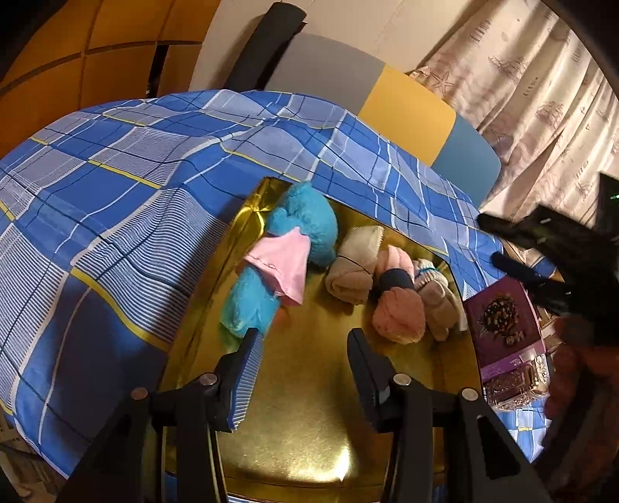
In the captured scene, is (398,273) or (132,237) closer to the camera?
(132,237)

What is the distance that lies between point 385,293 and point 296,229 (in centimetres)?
11.5

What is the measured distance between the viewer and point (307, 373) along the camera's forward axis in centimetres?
18.3

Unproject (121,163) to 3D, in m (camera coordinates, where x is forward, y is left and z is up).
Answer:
(0.242, 0.264, 0.154)

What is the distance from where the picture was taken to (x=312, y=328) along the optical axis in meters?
0.209

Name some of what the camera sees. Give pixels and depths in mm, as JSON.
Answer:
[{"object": "shallow gold metal tray", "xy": [310, 426], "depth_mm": 156}, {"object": "blue plaid bedsheet", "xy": [116, 194], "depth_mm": 210}, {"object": "turquoise plush toy", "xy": [302, 228], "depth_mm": 206}, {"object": "rolled beige sock", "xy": [354, 267], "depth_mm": 241}]

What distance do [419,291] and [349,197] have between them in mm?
210

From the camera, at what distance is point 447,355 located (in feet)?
0.789

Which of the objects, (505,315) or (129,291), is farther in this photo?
(505,315)

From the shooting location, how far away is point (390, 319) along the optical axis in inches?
8.48

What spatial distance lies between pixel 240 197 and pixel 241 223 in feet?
0.300

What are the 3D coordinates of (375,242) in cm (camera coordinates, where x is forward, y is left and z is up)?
(26.5, -8.1, 3.3)

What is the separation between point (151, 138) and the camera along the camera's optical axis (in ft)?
0.970

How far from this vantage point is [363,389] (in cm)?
8.4

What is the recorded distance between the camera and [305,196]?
8.21 inches

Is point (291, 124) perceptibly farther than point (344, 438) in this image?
Yes

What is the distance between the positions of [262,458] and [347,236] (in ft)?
0.792

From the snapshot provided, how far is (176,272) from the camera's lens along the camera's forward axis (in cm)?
18.7
